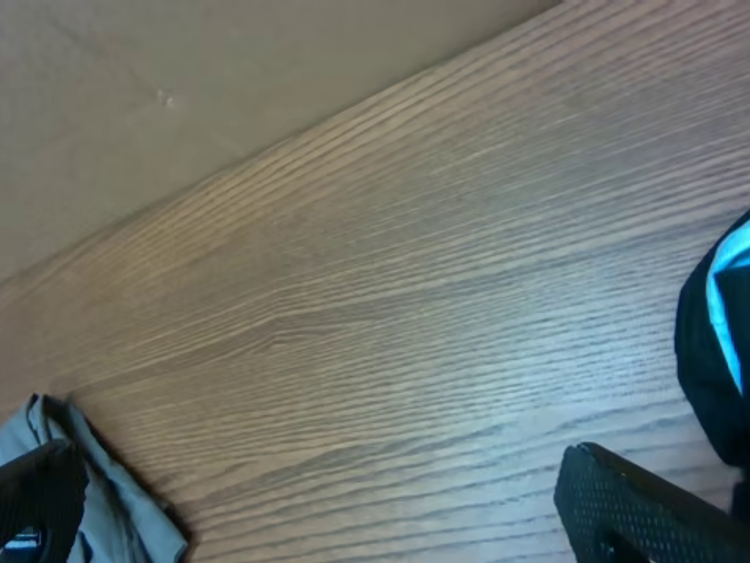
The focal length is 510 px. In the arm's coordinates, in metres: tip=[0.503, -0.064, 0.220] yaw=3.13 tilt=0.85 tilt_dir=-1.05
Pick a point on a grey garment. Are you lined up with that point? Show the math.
Grey garment: at (128, 535)
Going straight down, the gripper lands at: (527, 440)
Error right in the image ≈ -0.304 m
Error up in the image ≈ -0.078 m
Image right, in the arm's axes = (cos(yaw), sin(yaw)) = (cos(3.13), sin(3.13)) = (-1.000, 0.012)
Image up, in the arm's axes = (-sin(yaw), cos(yaw)) = (-0.012, -1.000)
Move = error right × image right + error up × image up = -0.304 × (-1.000, 0.012) + (-0.078) × (-0.012, -1.000) = (0.305, 0.074) m
Goal = tip + move = (0.503, -0.064) + (0.305, 0.074) = (0.808, 0.010) m
Length of the move = √(0.305² + 0.074²) = 0.314 m
Lined up (within 0.02 m)? 0.314 ≥ 0.02, so no
